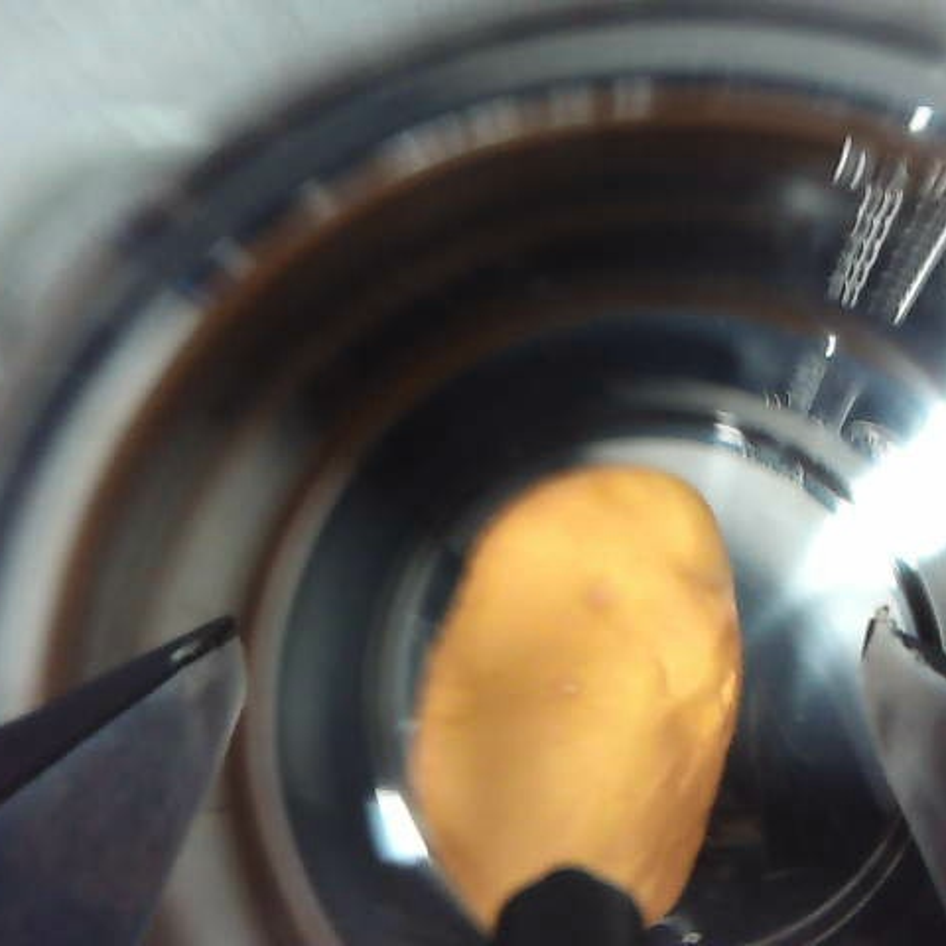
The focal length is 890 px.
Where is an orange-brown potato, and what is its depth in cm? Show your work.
Position in the image: (580, 673)
Edges: (420, 683), (735, 723)
Span in the image = √((735 - 420)² + (723 - 683)²) = 318 px
True span ≈ 5.7 cm
Depth = focal length · true span / span in the image = 890 · 5.7 / 318 = 16.0 cm
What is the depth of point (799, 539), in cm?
23.9
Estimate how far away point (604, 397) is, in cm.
23.6
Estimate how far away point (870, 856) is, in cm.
21.1
